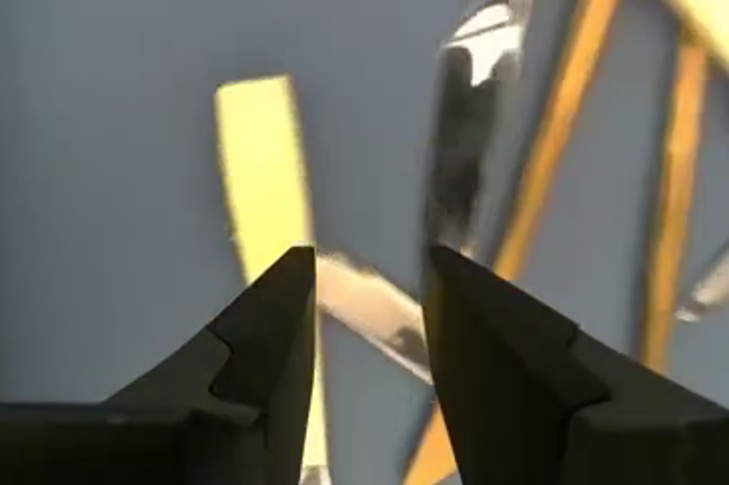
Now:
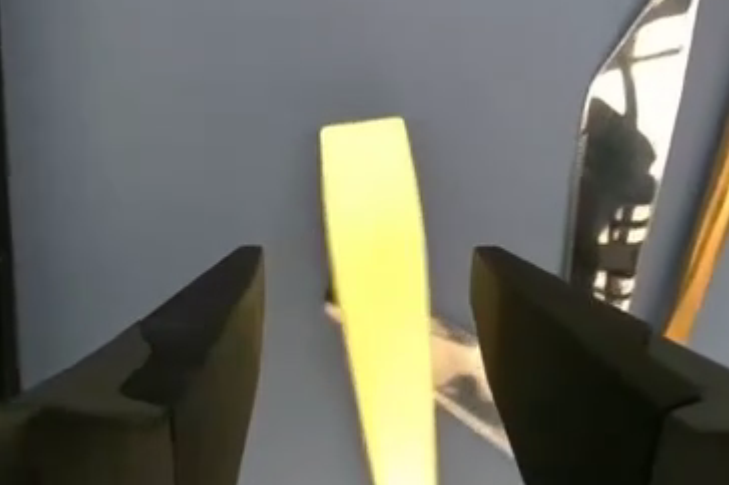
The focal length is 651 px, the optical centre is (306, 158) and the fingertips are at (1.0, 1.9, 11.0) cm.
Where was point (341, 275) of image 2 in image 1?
[239, 211]
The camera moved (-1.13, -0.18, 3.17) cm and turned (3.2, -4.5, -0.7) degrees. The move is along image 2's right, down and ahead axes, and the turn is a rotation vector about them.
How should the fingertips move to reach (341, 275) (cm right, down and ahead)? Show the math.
In image 1: (239, 211)
Lens distortion: small
Corrected for the turn = (239, 211) rotated by (-3.2, 4.5, 0.7) degrees = (289, 247)
Parallax in x = 289 - 341 = -52 px
Pixels from centre = 289 - 306 = -17 px
Depth = (focal length × move right - pixels from centre × move ahead) / parallax = (651 × (-1.13) - (-17) × 3.17) / (-52) = (-735.63 - (-53.89)) / (-52) = -681.74 / (-52) = 13.1 cm
Right of the camera = (x - centre x) × depth / focal length = (341 - 306) × 13.1 / 651 = 0.7 cm
Down from the camera = (y - centre y) × depth / focal length = (275 - 158) × 13.1 / 651 = 2.4 cm
From the fingertips = (right, down, depth) - fingertips = (0.7, 2.4, 13.1) - (1.0, 1.9, 11.0) = (-0.3, 0.5, 2.1) cm
Is that point where the fingertips would close? no
